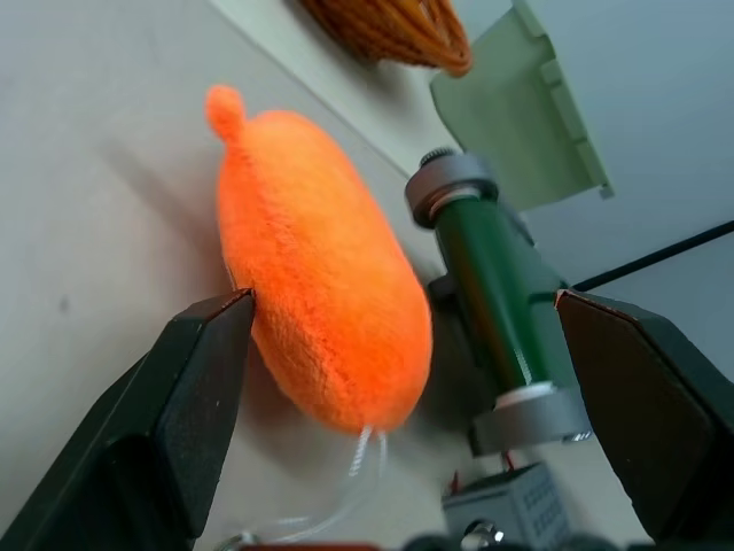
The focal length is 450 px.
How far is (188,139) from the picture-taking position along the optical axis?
15.2 centimetres

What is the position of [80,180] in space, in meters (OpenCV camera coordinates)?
(-0.071, -0.024, 0.113)

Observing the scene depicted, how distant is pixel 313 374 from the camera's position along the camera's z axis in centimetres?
10.5

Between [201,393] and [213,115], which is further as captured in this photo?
[213,115]

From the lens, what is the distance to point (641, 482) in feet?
0.24

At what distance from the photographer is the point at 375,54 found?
352mm

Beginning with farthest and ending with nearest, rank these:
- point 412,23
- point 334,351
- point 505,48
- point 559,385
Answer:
point 505,48 > point 412,23 > point 559,385 > point 334,351

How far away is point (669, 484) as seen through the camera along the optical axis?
67mm

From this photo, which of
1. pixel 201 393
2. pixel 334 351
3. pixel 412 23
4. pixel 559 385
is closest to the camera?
pixel 201 393

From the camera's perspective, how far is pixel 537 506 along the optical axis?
188 mm

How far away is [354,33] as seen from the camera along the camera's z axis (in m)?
0.32

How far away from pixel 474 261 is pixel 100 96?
135mm

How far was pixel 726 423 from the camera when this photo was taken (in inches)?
2.27

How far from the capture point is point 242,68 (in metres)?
0.20

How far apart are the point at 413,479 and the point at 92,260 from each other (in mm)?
138

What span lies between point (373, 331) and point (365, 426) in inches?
0.90

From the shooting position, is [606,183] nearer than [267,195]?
No

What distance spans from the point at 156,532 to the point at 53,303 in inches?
2.26

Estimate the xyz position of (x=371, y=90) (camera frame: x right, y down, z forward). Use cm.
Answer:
(0.5, -14.6, 35.7)

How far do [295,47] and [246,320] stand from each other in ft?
0.72

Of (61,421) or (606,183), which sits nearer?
(61,421)

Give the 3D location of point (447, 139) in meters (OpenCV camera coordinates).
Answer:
(0.098, -0.161, 0.535)

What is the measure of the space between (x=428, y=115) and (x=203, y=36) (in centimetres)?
35.2
